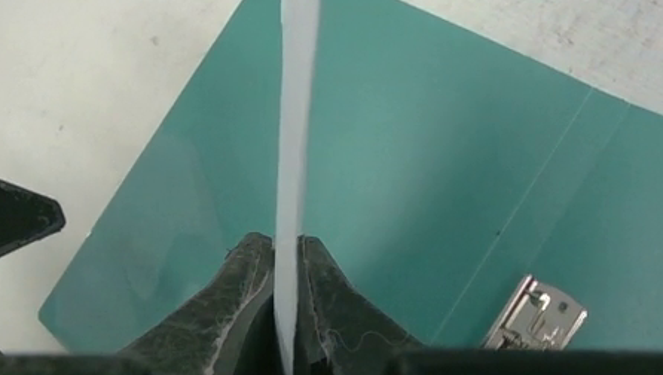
Comparing the spot at pixel [202, 12] with the spot at pixel [601, 27], the object at greater depth is the spot at pixel [202, 12].
The estimated depth of the spot at pixel [332, 310] from the camera is 97 mm.
The scene depth at the spot at pixel [92, 235] is 441 mm.
Comparing the spot at pixel [526, 185] with the spot at pixel [213, 148], the nearer to the camera is the spot at pixel [526, 185].
Looking through the camera, the spot at pixel [457, 277] is about 354 mm away.
Between the spot at pixel [213, 148] and the spot at pixel [332, 310], the distance is 342 mm.
